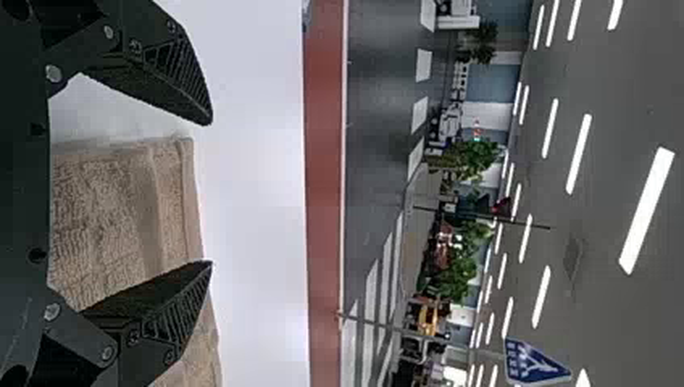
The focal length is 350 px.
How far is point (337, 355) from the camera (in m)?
3.759
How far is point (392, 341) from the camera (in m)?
7.501
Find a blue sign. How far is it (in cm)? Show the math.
Pixel: (533, 370)
Opposite edges: (505, 362), (557, 362)
Apparent size = 557 - 505 = 52 px
Physical size ≈ 41.5 cm
Depth = focal length * physical size / apparent size = 350 * 41.5 / 52 = 279.3 cm
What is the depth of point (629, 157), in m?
3.751
